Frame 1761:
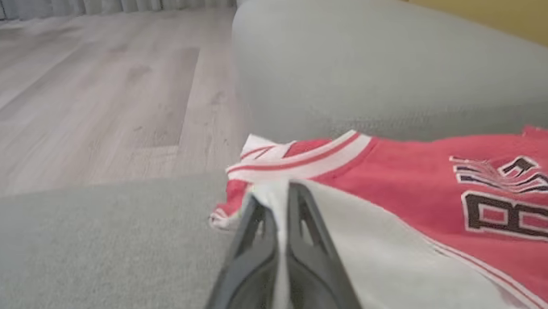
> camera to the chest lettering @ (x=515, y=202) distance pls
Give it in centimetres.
22.3 centimetres.
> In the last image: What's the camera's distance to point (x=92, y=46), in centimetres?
230.7 centimetres.
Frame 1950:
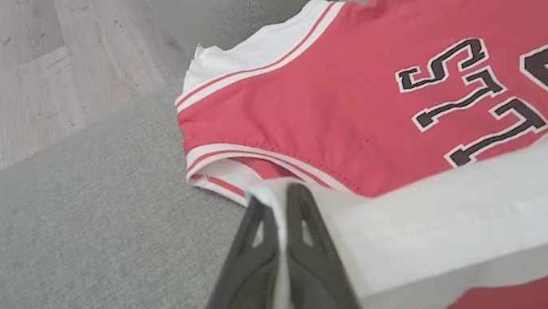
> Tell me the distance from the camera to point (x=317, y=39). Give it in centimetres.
30.2 centimetres.
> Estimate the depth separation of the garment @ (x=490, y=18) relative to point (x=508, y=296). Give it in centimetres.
11.5 centimetres.
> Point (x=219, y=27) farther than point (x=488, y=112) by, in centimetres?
27.7 centimetres.
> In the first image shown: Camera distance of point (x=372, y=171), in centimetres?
25.2 centimetres.
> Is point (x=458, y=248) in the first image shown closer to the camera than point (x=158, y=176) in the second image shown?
Yes.
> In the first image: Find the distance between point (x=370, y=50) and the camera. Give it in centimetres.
69.5 centimetres.
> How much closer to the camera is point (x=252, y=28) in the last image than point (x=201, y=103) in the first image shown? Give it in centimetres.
99.0 centimetres.
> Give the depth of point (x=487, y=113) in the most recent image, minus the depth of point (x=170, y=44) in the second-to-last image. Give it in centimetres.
-206.3 centimetres.
